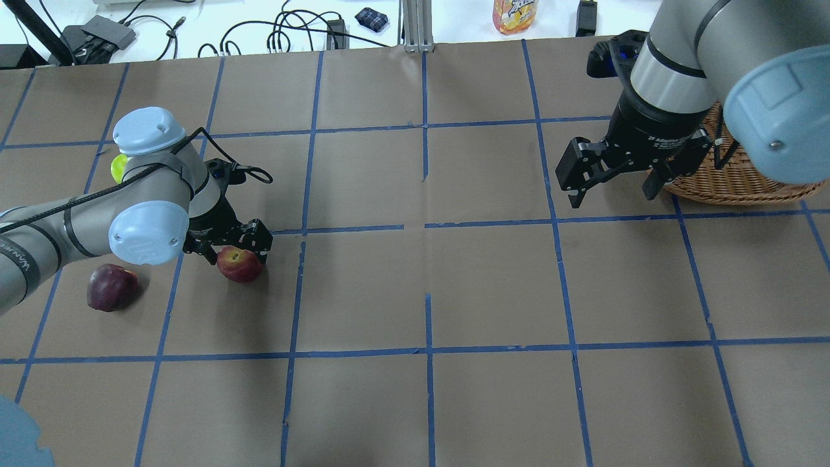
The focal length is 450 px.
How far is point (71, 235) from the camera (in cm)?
50.6
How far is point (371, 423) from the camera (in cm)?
74.1
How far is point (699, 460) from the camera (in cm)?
69.7
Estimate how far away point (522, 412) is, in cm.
73.8
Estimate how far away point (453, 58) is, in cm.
105.2
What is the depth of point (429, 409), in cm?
74.3
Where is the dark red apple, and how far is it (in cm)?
(110, 287), 79.7 cm
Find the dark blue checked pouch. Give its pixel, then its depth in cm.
(374, 20), 120.8 cm
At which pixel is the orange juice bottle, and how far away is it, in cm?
(508, 15), 114.6 cm
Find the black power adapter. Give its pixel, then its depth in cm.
(585, 15), 115.8 cm
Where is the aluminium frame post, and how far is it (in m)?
(416, 14), 0.975 m
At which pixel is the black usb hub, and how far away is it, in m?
(104, 30), 1.235 m
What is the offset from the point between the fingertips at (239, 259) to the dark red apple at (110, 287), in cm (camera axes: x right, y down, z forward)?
-21.8, 4.9, -2.2
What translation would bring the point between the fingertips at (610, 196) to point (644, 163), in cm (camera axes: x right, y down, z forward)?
0.5, -3.0, -7.2
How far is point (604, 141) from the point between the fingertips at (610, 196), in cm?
10.7
